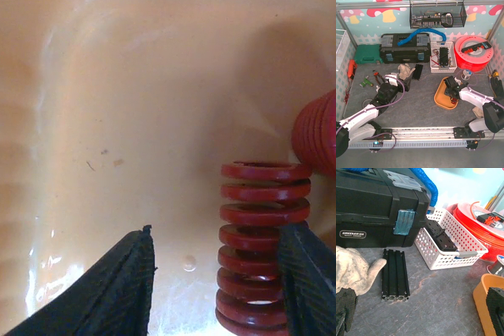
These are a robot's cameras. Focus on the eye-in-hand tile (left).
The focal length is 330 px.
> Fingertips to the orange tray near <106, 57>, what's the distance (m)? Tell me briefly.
0.083 m away.
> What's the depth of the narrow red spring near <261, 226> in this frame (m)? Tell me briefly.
About 0.098 m from the camera.
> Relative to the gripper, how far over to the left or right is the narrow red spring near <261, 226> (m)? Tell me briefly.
Looks like 0.016 m right.
